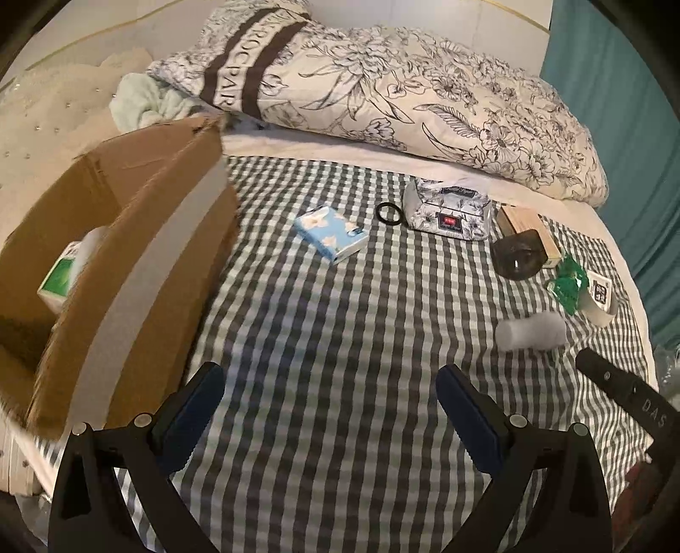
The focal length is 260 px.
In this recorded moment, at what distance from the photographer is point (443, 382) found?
9.8cm

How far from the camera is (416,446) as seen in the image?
0.17 metres

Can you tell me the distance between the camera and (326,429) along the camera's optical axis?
0.593ft

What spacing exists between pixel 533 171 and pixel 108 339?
26.28 inches

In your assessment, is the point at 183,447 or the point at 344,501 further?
the point at 344,501

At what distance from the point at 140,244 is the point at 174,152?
0.507ft

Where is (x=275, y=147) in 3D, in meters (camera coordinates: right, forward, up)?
(-0.123, 0.461, 0.254)

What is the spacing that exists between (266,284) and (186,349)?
0.10 meters

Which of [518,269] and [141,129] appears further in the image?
[518,269]

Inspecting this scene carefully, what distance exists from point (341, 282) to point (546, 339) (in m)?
0.24

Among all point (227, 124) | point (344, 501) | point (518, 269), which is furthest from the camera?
point (227, 124)

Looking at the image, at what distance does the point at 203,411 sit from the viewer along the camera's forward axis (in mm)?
77

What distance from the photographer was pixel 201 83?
346 mm

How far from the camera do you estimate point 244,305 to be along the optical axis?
0.788 ft

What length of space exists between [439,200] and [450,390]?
0.932 feet

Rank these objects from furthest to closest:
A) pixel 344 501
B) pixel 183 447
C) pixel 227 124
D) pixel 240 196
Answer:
pixel 227 124 → pixel 240 196 → pixel 344 501 → pixel 183 447

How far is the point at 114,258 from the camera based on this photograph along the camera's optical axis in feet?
0.33

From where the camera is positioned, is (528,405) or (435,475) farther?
(528,405)

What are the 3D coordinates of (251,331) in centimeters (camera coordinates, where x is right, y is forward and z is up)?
(-8.0, 22.4, -4.9)

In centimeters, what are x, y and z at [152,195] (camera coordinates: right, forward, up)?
(-11.5, 12.6, 5.2)

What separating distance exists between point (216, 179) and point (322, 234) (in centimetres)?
12.6

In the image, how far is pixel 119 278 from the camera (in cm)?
10.5

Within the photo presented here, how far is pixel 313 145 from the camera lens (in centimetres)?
46.5
